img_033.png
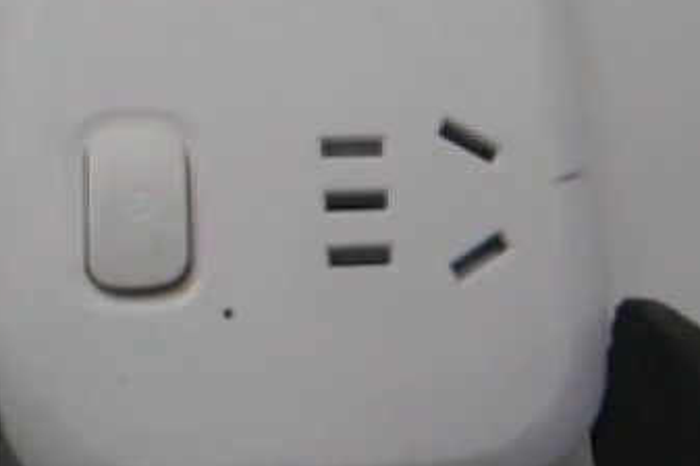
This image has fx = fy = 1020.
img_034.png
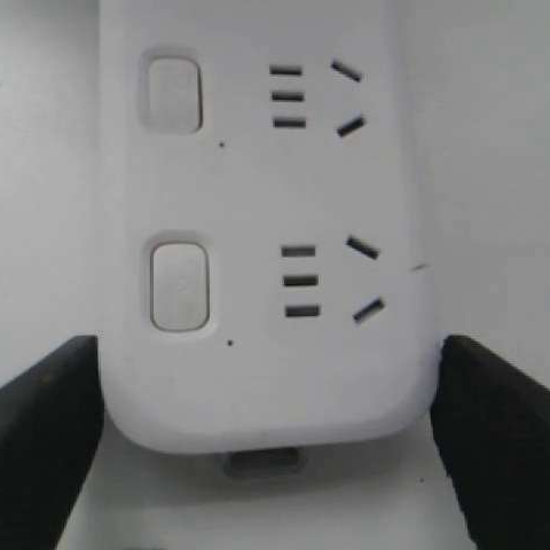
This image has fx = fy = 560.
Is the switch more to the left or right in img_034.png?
Left.
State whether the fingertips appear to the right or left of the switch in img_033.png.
Right.
